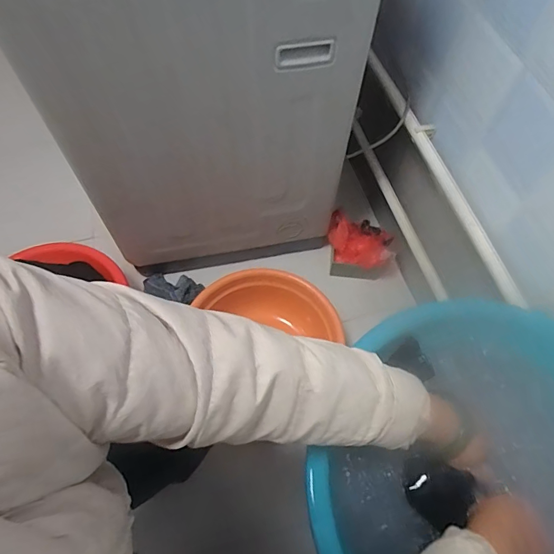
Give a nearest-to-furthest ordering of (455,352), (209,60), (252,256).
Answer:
(455,352), (209,60), (252,256)

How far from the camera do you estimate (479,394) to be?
516mm

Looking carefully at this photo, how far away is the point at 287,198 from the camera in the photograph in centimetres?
90.2

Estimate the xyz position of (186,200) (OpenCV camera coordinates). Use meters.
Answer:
(-0.194, -0.164, 0.889)

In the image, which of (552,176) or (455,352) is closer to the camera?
(455,352)

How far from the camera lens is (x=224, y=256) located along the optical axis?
41.80 inches

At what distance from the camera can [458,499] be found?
46.1 centimetres

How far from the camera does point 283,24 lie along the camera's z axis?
1.816 feet

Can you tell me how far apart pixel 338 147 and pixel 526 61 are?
320 mm

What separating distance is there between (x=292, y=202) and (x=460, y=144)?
348 mm

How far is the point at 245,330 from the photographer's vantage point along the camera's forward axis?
32.5 centimetres

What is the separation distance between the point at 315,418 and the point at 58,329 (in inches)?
8.25

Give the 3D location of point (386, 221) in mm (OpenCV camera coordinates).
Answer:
(280, -143, 1063)

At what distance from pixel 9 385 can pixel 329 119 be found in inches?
26.74

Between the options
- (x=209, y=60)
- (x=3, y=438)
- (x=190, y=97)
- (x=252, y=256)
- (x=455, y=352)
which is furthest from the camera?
(x=252, y=256)

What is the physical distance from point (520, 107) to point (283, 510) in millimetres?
859

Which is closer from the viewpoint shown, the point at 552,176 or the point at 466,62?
the point at 552,176

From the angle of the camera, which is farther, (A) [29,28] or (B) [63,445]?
(A) [29,28]

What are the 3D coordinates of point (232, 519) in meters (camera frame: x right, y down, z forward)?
(-0.093, 0.501, 0.862)

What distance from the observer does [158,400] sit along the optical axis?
265mm

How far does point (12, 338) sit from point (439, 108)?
32.96 inches

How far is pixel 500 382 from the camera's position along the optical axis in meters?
0.517

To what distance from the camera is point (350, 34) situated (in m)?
0.594
